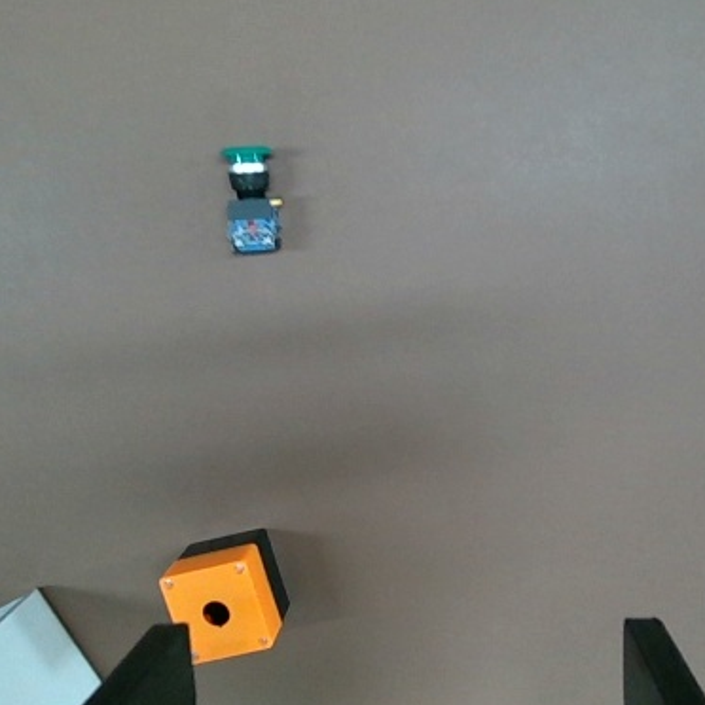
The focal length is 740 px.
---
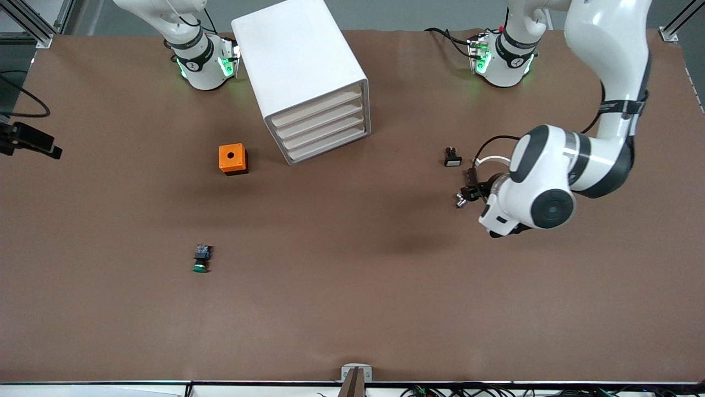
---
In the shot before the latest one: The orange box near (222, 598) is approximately 8.2cm in width.
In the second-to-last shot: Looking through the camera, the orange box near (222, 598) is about 56.9cm away.
